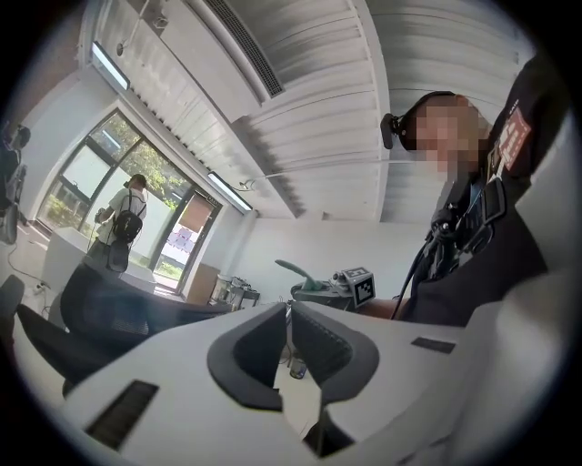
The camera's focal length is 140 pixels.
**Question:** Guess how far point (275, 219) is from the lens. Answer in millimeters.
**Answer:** Roughly 4854 millimeters.

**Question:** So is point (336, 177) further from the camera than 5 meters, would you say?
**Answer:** No.

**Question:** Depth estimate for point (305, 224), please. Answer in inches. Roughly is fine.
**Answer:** Roughly 169 inches.

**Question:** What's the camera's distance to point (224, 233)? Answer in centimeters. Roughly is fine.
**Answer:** Roughly 454 centimeters.

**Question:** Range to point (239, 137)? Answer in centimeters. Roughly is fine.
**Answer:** Roughly 223 centimeters.

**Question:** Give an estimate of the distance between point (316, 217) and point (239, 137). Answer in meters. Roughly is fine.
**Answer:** Roughly 3.01 meters.

